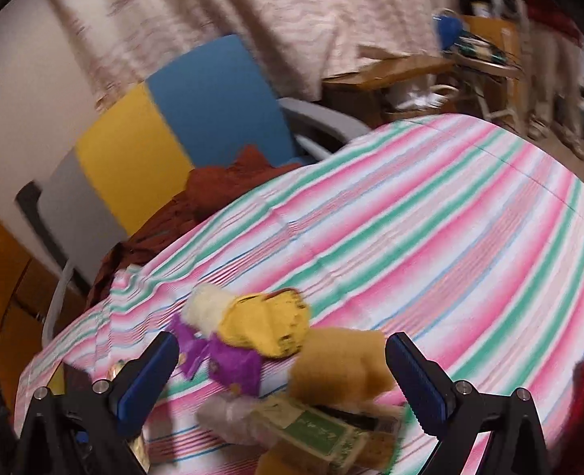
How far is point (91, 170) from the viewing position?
687mm

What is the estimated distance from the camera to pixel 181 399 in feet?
0.676

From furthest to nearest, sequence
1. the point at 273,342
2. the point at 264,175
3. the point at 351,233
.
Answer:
the point at 264,175
the point at 351,233
the point at 273,342

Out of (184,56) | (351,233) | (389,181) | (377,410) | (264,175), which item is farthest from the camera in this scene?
(184,56)

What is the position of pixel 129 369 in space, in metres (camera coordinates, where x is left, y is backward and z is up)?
(0.058, -0.066, -0.046)

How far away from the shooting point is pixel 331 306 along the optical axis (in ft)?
0.750

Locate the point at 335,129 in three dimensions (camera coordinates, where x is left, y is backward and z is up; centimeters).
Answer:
(-9.8, -51.4, 24.2)

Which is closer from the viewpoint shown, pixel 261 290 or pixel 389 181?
pixel 261 290

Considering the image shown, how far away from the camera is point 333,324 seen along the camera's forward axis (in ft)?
0.706

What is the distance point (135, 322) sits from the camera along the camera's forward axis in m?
0.309

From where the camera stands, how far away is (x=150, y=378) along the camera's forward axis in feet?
0.227

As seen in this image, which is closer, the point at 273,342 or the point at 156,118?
the point at 273,342

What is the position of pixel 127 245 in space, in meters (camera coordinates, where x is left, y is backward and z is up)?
(0.455, -0.583, -0.013)

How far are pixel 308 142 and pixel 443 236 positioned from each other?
729 millimetres

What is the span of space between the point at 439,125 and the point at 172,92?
79.5cm

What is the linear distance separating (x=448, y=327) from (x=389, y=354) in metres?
0.116

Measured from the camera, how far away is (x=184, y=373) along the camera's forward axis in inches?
8.99

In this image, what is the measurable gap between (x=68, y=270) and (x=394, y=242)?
1221mm

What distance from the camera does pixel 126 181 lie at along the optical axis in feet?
2.439

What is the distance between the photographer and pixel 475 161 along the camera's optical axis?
28.2 centimetres

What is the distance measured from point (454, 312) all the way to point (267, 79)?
3.087 ft

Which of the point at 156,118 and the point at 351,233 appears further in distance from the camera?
the point at 156,118

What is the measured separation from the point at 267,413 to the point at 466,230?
0.841 ft
